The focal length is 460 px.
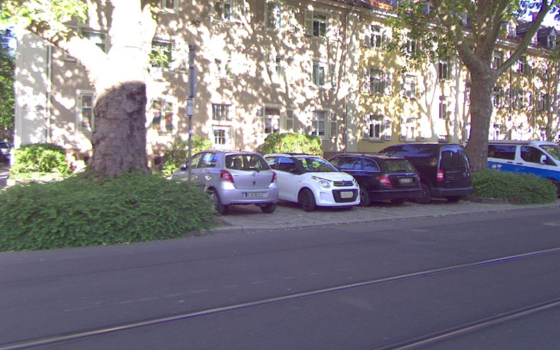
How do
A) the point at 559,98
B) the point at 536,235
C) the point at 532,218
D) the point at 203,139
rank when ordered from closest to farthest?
the point at 536,235, the point at 532,218, the point at 203,139, the point at 559,98

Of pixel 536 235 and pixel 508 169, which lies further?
pixel 508 169

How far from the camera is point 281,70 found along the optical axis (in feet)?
86.4

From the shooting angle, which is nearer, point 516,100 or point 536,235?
point 536,235

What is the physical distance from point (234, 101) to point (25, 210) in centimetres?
1800

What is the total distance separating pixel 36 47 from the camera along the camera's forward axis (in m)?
18.8

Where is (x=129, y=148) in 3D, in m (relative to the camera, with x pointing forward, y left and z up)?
(9.80, 3.30, 0.55)

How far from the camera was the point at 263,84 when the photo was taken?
2566cm

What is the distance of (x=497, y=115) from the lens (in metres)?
39.0

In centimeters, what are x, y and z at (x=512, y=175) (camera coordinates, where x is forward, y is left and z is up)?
(1592, -767, 2)

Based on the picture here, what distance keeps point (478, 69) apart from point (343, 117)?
493 inches

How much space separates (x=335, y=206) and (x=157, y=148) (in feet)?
40.8

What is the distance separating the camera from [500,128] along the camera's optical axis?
39261mm

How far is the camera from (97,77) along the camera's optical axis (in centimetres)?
975

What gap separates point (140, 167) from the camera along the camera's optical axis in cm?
995

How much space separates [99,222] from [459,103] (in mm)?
33519

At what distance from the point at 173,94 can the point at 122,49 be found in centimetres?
1323

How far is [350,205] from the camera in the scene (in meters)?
12.8

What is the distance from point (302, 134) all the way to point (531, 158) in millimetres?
10076

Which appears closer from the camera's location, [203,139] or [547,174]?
[547,174]

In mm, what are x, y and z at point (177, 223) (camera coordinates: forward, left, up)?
(8382, 1886, -847)

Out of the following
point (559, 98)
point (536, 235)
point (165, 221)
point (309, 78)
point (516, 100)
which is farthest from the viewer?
point (559, 98)

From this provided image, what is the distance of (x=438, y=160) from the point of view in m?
14.0
